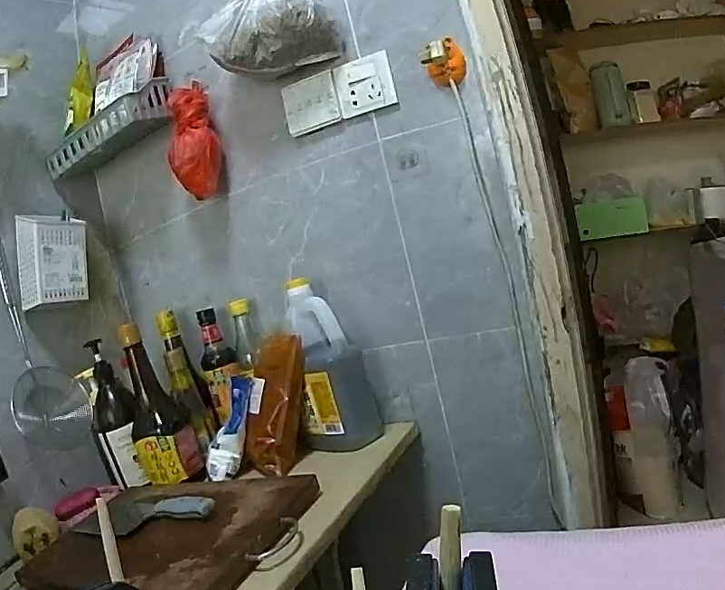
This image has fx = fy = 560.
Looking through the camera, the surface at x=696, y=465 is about 1459mm away.
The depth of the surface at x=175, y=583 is 458mm.
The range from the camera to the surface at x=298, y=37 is 723mm.
